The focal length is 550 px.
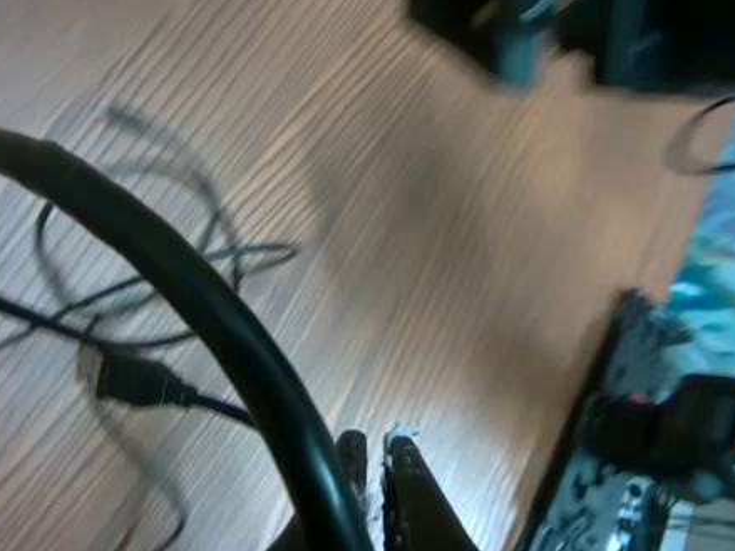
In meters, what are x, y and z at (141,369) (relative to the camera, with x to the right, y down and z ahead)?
(-0.154, 0.064, 0.376)

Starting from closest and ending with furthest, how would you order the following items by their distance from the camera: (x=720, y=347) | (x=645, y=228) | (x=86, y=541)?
(x=86, y=541) < (x=645, y=228) < (x=720, y=347)

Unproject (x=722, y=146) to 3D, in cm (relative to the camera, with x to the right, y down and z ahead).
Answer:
(45.4, -16.5, 67.3)

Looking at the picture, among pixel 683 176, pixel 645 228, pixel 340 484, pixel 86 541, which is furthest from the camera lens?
pixel 683 176

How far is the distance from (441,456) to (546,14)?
0.369 m

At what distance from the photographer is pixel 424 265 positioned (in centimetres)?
47.5

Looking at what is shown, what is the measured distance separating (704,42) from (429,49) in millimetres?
379

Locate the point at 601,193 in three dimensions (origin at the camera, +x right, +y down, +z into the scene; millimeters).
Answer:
(252, -88, 575)

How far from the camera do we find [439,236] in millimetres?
486

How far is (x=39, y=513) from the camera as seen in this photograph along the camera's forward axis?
341 millimetres

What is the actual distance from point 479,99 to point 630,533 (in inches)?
16.99

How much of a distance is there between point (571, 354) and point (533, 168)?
0.188 m

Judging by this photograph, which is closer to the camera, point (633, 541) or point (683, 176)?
point (633, 541)

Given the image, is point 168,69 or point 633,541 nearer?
point 168,69

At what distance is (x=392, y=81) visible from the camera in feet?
1.613

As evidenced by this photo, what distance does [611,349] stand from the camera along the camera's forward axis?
52.2 cm

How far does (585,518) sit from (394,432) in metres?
0.194

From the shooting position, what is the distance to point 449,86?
1.693ft

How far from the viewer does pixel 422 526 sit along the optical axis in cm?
6.2

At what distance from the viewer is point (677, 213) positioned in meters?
0.619

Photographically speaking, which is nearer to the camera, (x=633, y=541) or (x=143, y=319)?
(x=143, y=319)

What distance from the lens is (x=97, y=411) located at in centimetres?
36.2

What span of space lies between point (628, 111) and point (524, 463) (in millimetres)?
411
